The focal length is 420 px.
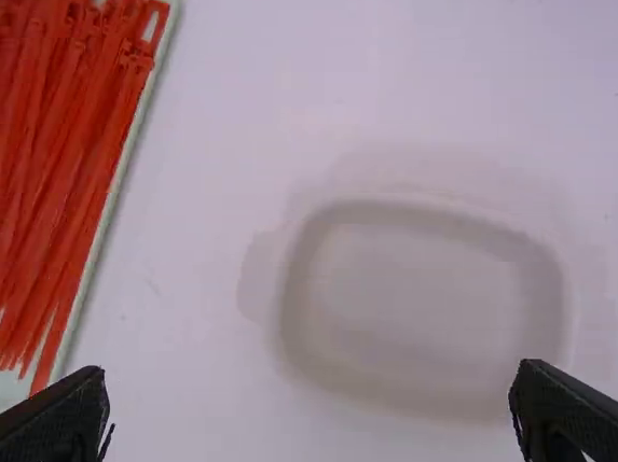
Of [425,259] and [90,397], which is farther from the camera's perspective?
[425,259]

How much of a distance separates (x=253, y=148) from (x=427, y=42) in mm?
165

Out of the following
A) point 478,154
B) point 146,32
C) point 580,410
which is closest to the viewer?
point 580,410

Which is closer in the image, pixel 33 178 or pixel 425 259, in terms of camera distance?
pixel 425 259

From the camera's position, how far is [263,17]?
35.2cm

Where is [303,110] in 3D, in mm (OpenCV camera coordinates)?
(-4, -97, 338)

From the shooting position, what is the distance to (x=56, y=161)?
1.106 ft

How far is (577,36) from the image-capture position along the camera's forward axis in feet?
1.10

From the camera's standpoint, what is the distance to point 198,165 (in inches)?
13.26

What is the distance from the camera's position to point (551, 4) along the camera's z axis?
13.38 inches

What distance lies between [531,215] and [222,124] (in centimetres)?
24.9

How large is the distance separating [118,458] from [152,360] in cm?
7.5

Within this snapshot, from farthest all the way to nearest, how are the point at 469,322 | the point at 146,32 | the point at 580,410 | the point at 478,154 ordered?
1. the point at 146,32
2. the point at 478,154
3. the point at 469,322
4. the point at 580,410

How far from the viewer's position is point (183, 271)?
0.33m

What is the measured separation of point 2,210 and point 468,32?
40.0 centimetres

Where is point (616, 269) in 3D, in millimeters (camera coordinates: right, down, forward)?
(226, 29, 308)

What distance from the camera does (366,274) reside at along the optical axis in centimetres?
31.5

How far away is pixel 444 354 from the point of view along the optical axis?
30.3 cm

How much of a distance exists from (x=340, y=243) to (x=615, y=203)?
209mm

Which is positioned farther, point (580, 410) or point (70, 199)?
point (70, 199)

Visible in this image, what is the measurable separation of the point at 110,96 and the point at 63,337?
0.19 metres

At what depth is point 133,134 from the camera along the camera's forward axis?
0.34 metres

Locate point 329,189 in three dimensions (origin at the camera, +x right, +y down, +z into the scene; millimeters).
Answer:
(16, -33, 329)
